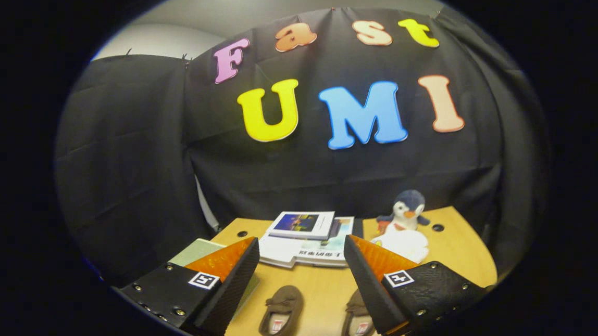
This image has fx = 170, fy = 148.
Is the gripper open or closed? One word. Open
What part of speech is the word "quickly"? An adverb
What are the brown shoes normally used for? Wearing on the feet
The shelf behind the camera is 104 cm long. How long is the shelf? The shelf is 104 cm long.
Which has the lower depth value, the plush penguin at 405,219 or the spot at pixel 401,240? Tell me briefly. Closer: the spot at pixel 401,240
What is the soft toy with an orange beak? A plush penguin
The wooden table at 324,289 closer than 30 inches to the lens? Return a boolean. true
